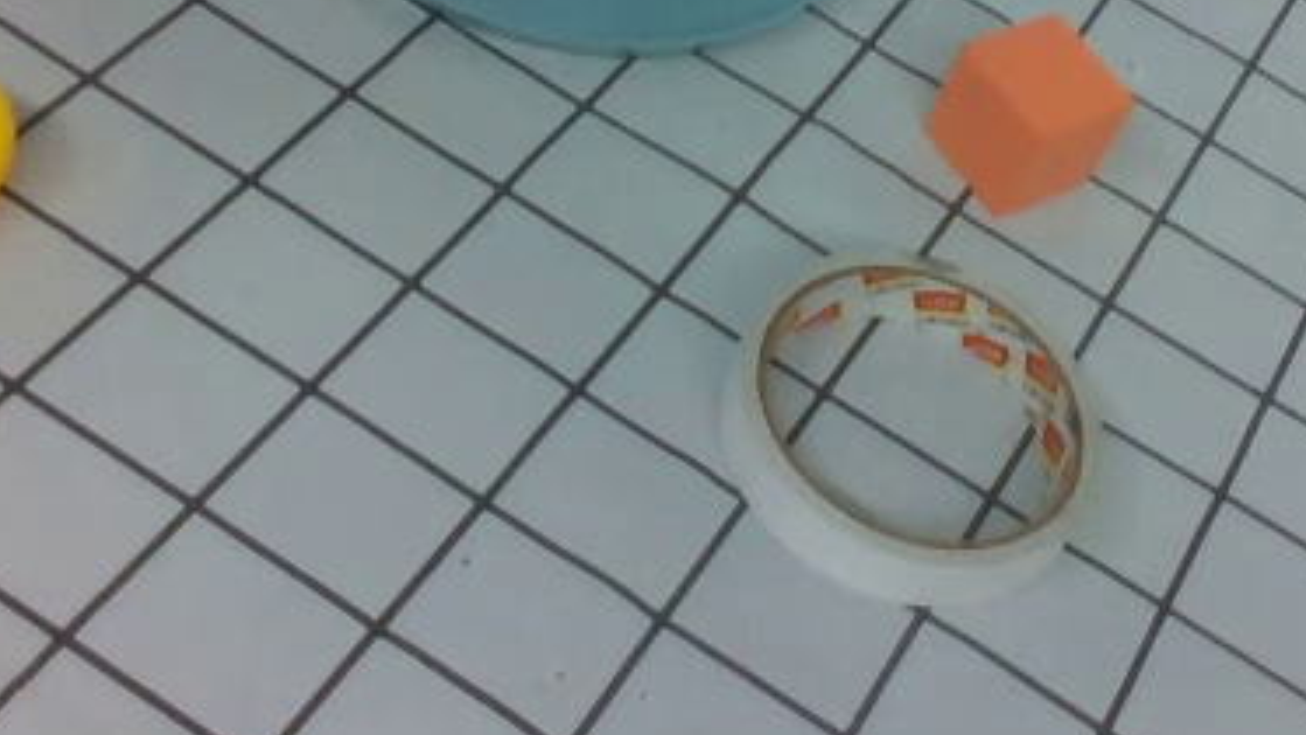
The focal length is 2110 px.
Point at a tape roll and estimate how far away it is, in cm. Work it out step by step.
Pixel: (894, 568)
Edge pixels: (742, 348), (1077, 515)
Apparent size = √((1077 − 742)² + (515 − 348)²) = 374 px
True size ≈ 9.0 cm
Depth = focal length × true size ÷ apparent size = 2110 × 9.0 ÷ 374 = 50.8 cm
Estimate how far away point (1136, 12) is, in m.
0.662
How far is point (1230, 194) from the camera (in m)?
0.622
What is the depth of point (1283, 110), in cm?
65.3
